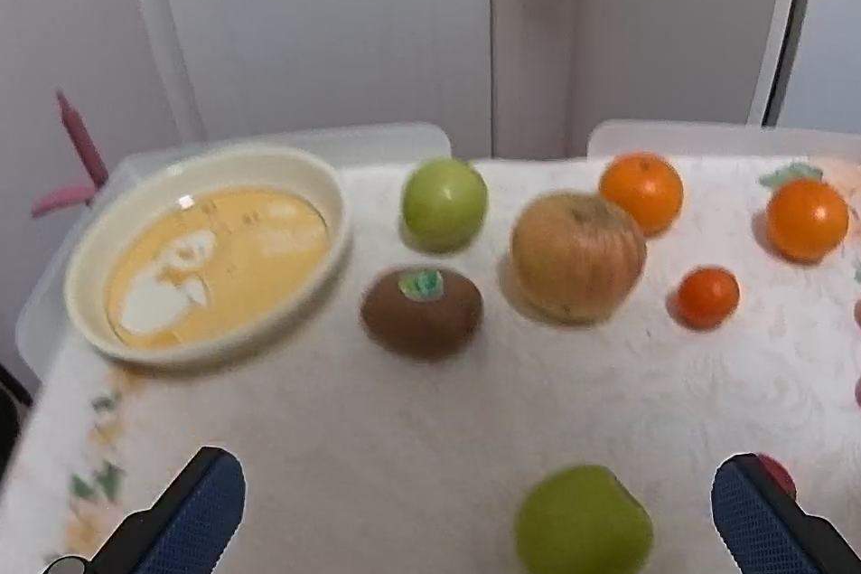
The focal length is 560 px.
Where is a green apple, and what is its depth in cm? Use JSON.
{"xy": [444, 201], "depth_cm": 32.2}
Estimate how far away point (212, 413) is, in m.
0.26
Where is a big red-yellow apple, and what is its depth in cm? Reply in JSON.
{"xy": [576, 255], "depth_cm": 26.6}
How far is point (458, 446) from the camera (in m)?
0.25
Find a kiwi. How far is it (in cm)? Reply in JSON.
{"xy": [420, 311], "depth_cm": 27.1}
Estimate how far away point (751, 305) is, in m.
0.31
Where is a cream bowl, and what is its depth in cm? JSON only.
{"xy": [141, 294], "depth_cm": 31.5}
